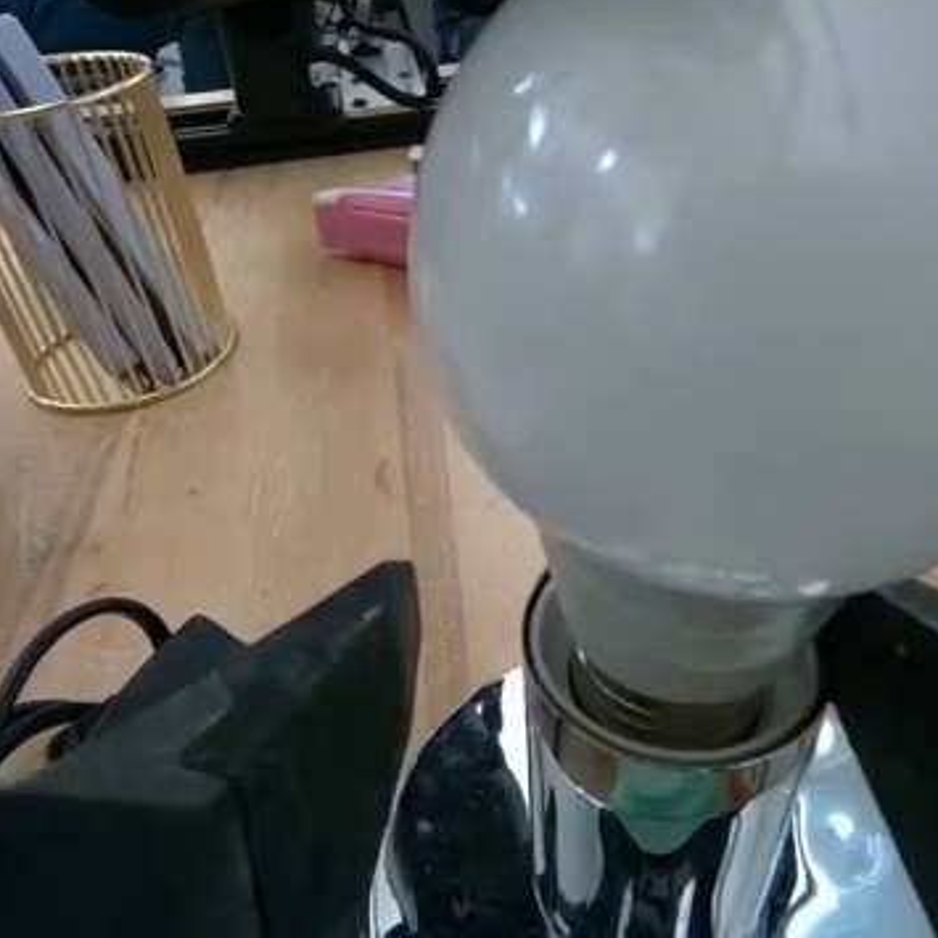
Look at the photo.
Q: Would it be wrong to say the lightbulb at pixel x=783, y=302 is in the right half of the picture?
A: no
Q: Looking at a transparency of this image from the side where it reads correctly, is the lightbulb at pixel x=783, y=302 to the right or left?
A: right
